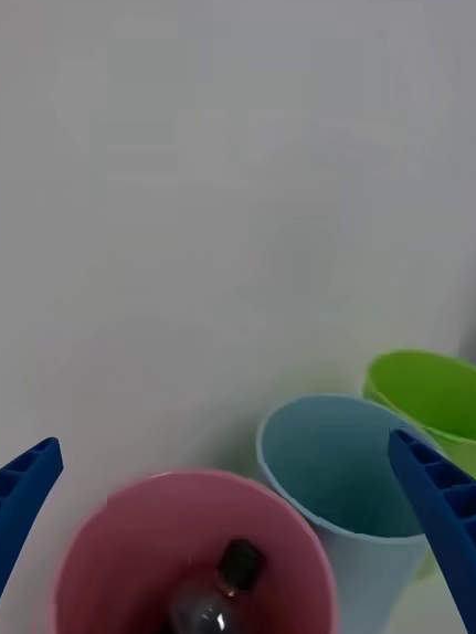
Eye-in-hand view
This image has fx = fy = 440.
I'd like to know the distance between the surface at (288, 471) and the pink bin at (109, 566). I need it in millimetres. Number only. 209
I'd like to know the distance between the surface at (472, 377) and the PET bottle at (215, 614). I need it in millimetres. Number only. 393
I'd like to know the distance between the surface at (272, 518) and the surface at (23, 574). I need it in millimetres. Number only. 220
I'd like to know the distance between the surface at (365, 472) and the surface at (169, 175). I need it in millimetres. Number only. 349
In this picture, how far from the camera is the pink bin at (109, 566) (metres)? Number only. 0.302
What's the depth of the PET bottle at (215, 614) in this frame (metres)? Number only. 0.310
